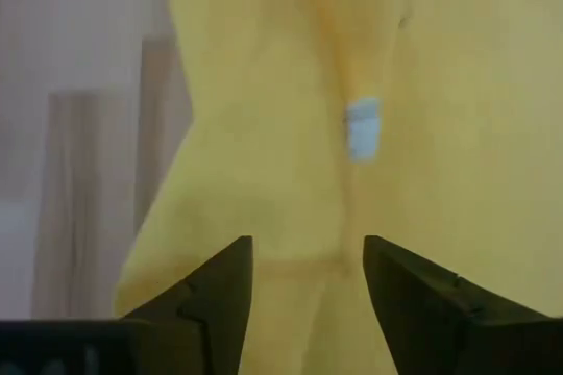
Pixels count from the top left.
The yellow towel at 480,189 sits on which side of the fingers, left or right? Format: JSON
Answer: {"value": "right"}
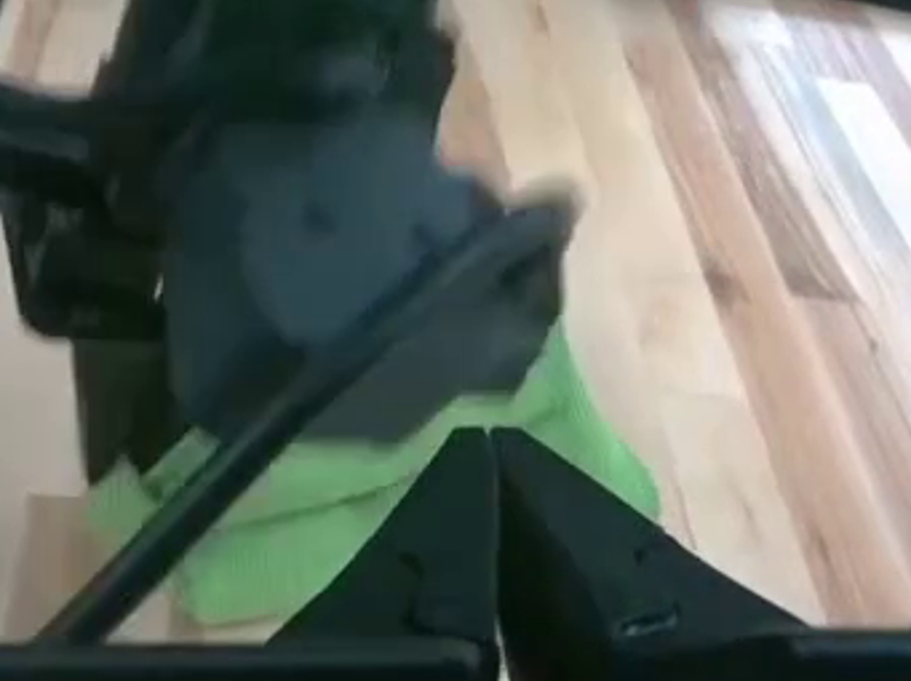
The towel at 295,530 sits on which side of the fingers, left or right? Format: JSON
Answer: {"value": "left"}
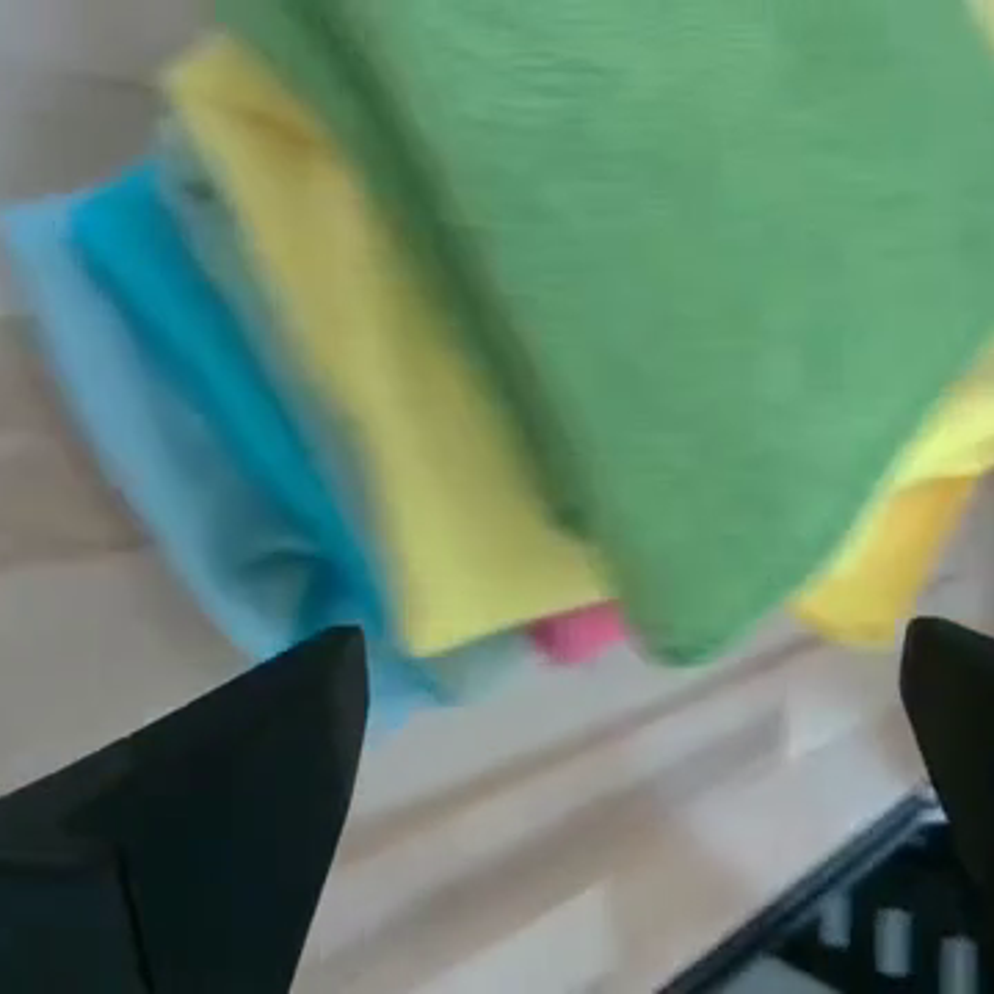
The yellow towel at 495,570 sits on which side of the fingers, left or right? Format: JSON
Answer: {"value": "left"}
